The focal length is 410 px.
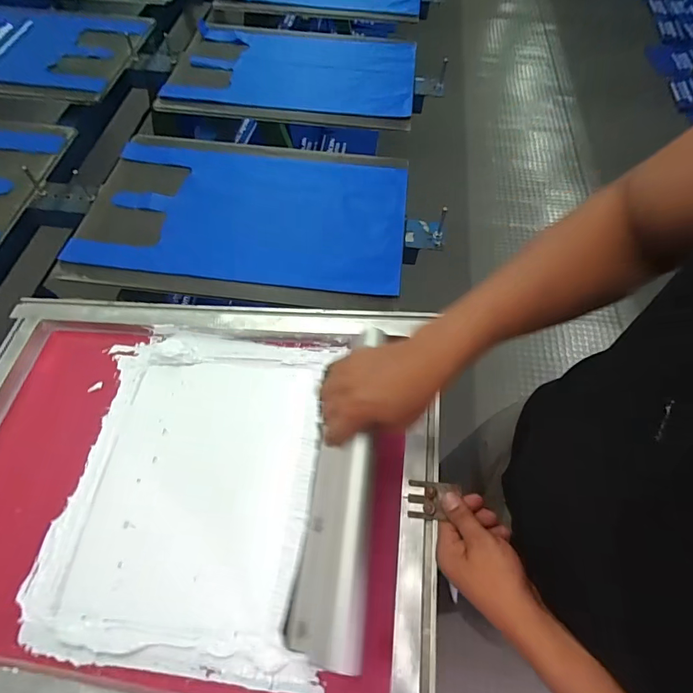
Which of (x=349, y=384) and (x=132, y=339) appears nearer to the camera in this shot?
(x=349, y=384)

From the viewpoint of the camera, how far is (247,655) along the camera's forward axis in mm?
402

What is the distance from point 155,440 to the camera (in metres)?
0.532

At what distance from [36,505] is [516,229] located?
191.4 centimetres

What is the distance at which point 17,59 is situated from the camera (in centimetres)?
108.3

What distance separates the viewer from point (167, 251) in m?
0.746

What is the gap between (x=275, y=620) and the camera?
0.405 metres

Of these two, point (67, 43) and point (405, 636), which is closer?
point (405, 636)

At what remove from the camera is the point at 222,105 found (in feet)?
3.107

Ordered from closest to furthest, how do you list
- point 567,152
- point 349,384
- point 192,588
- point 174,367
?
point 349,384 < point 192,588 < point 174,367 < point 567,152

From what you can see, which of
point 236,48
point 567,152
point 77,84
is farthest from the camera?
point 567,152

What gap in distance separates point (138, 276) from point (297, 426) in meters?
0.421

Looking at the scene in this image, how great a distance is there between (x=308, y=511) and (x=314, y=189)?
637 millimetres

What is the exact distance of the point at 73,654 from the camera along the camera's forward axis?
0.420 m

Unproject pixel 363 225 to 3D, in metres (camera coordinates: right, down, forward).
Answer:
(0.033, -0.236, 0.805)

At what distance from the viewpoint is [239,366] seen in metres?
0.577

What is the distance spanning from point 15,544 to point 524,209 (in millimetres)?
2051

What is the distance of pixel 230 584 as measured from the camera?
1.450ft

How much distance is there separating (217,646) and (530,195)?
6.792 feet

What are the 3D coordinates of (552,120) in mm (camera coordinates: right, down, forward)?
(1151, -1262, 2296)

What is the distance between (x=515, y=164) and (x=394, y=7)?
109.8 cm

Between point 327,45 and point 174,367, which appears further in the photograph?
point 327,45

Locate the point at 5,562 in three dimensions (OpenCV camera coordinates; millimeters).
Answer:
(-397, 252, 479)
